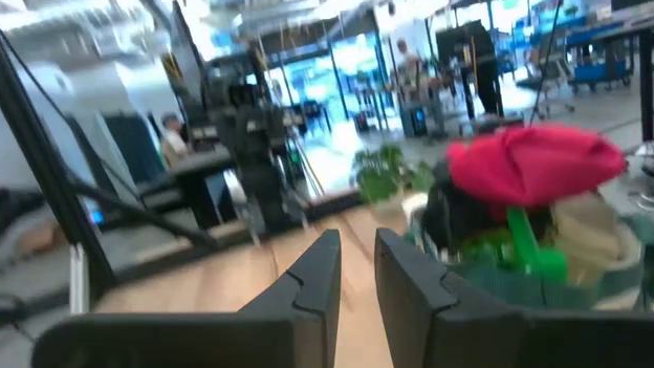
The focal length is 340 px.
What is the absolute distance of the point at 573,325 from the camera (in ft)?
0.115

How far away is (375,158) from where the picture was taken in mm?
684

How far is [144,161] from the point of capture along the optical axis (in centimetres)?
508.8

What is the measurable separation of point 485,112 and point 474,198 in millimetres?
4815

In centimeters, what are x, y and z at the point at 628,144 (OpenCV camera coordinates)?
(255.0, -33.7, 285.7)

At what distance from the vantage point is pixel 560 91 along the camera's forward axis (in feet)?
15.491

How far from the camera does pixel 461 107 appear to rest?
4857 mm

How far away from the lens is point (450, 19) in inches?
201.10

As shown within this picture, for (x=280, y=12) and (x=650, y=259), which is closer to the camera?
(x=650, y=259)

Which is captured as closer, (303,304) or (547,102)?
(303,304)

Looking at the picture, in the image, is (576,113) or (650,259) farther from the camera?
(576,113)

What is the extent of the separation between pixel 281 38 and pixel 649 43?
4.698 metres

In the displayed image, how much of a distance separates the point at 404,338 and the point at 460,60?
196.05 inches

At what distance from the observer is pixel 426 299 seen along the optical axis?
0.064 metres

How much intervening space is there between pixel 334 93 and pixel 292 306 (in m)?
5.782

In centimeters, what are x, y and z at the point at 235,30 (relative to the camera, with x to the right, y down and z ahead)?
(-146.4, -244.4, 540.5)

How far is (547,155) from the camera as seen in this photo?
176 mm
